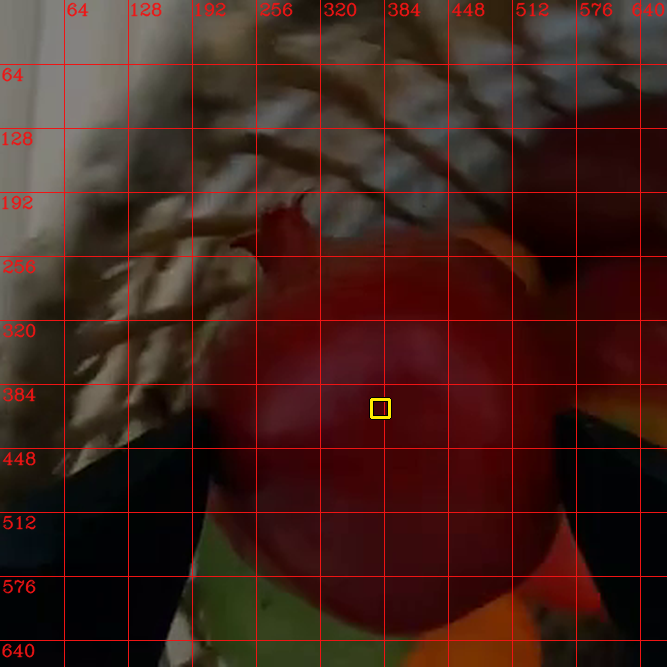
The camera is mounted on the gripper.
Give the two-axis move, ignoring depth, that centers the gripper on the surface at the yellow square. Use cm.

left by 0, then up by 1

